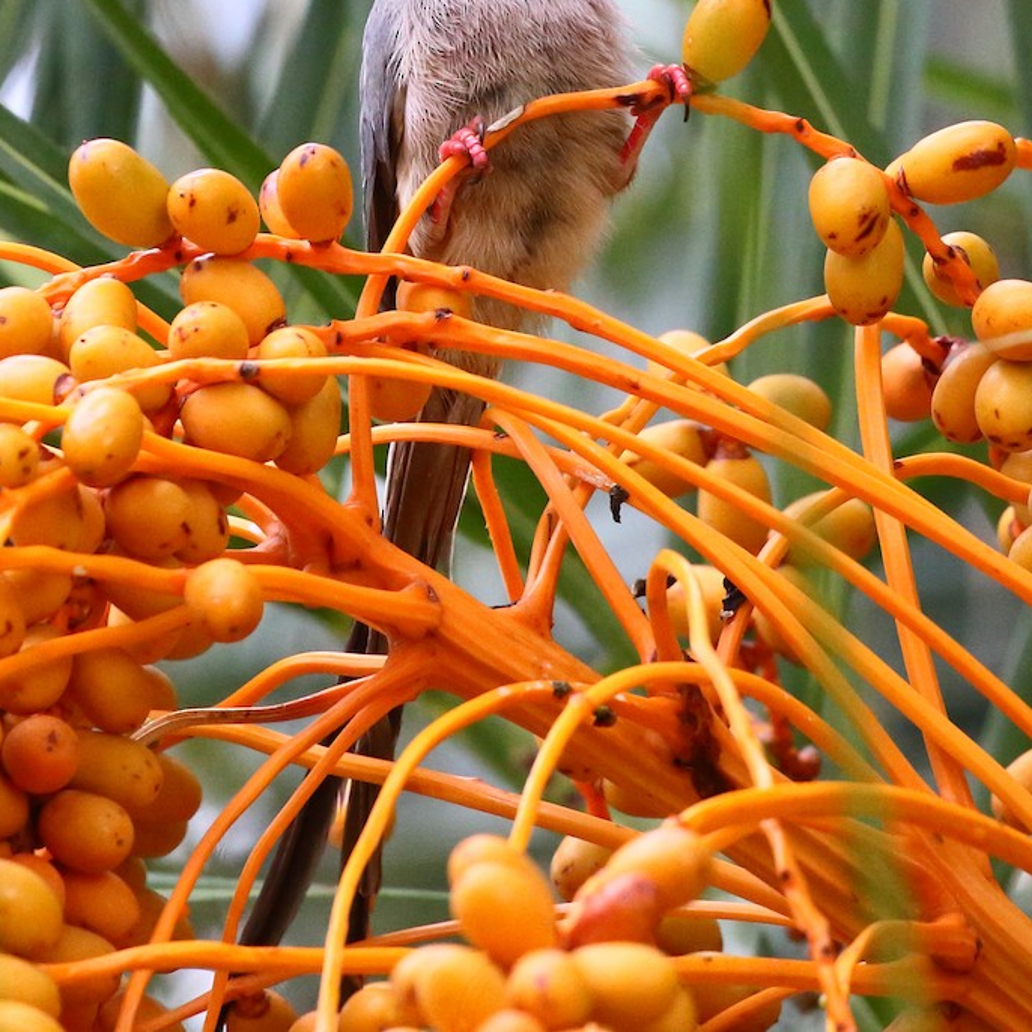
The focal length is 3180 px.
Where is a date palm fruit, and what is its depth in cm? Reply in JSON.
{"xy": [957, 163], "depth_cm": 79.1}
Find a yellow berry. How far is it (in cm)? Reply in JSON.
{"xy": [166, 519], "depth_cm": 74.0}
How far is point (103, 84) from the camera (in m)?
1.035
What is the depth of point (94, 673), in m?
0.748
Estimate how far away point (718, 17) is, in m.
0.808
